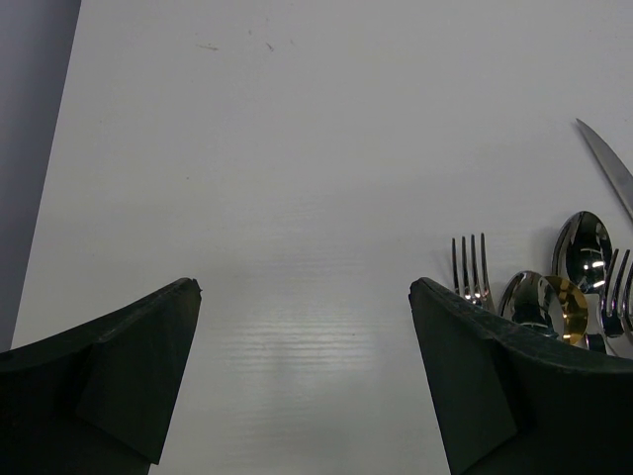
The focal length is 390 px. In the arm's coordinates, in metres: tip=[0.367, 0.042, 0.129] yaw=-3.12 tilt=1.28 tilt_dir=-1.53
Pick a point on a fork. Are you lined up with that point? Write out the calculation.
Fork: at (482, 292)
Spot straight below the gripper: (322, 333)
Gap right in the image: about 0.108 m
Gap up in the image: about 0.025 m
Image right, in the arm's axes = (cos(yaw), sin(yaw)) = (cos(-3.12), sin(-3.12)) = (-1.000, -0.022)
Image up, in the arm's axes = (-sin(yaw), cos(yaw)) = (0.022, -1.000)
Move = gap right * image right + gap up * image up = 0.108 * (-1.000, -0.022) + 0.025 * (0.022, -1.000) = (-0.107, -0.027) m
New position = tip + move = (0.367, 0.042) + (-0.107, -0.027) = (0.260, 0.015) m
Distance to move = sqrt((-0.107)^2 + (-0.027)^2) = 0.110 m
Lined up (within 0.02 m)? 0.110 >= 0.02, so no
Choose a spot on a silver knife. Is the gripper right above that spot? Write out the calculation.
Silver knife: at (618, 168)
Spot straight below the gripper: (322, 333)
Gap right in the image: about 0.220 m
Gap up in the image: about 0.115 m
Image right, in the arm's axes = (cos(yaw), sin(yaw)) = (cos(-3.12), sin(-3.12)) = (-1.000, -0.022)
Image up, in the arm's axes = (-sin(yaw), cos(yaw)) = (0.022, -1.000)
Move = gap right * image right + gap up * image up = 0.220 * (-1.000, -0.022) + 0.115 * (0.022, -1.000) = (-0.217, -0.120) m
New position = tip + move = (0.367, 0.042) + (-0.217, -0.120) = (0.150, -0.078) m
Distance to move = sqrt((-0.217)^2 + (-0.120)^2) = 0.248 m
Lined up (within 0.02 m)? 0.248 >= 0.02, so no
